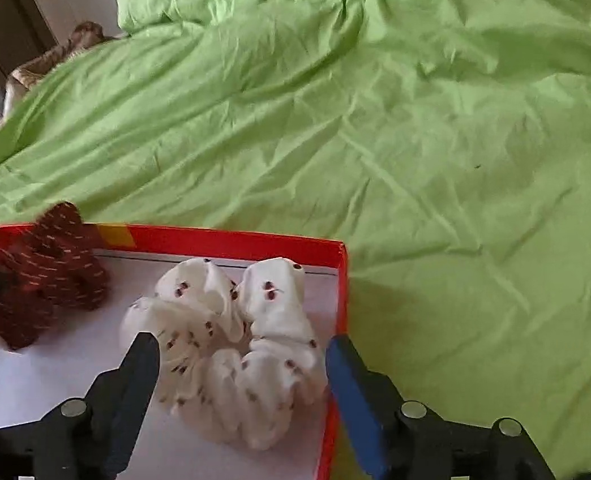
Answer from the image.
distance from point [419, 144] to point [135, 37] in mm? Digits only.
387
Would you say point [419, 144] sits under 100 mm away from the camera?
No
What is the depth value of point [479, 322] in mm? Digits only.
167
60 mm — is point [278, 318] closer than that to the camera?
No
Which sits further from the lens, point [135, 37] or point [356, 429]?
point [135, 37]
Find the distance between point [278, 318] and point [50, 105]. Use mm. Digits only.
416
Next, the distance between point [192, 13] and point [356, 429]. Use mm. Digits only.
484
